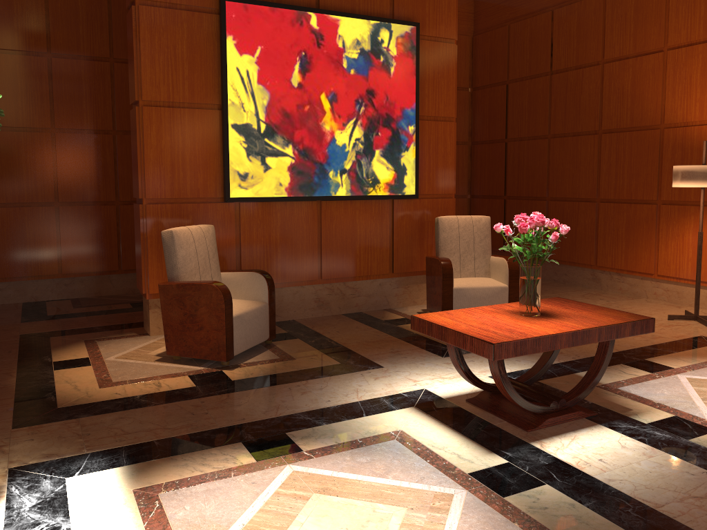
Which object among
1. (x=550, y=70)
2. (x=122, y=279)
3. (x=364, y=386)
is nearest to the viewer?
(x=364, y=386)

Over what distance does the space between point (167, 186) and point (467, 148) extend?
5349 mm

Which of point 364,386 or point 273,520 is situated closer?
point 273,520

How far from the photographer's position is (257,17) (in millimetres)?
5301

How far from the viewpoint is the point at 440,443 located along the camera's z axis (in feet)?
10.0

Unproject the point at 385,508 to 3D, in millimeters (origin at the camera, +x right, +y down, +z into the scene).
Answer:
(129, 1074, 2452)

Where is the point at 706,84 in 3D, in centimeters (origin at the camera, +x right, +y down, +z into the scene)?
(347, -153, 602)

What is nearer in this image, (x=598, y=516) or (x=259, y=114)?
(x=598, y=516)

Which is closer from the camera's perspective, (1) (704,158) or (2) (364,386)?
(2) (364,386)

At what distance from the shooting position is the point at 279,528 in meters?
2.31

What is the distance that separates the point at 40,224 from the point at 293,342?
352 centimetres

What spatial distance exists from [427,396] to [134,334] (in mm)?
2811

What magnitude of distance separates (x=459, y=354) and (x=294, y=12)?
353cm

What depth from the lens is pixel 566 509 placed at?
2.44 meters

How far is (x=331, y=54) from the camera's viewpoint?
223 inches

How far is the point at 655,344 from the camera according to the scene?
488 centimetres

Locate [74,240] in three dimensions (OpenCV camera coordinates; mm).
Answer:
(-3120, 0, 6834)

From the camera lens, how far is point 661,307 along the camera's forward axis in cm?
630

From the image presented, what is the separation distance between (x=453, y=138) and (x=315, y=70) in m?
1.72

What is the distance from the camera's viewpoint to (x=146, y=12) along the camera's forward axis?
16.2ft

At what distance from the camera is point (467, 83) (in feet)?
30.0

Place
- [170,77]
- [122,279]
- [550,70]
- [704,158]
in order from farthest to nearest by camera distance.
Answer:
[550,70] > [122,279] > [704,158] > [170,77]

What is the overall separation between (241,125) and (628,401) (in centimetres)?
366
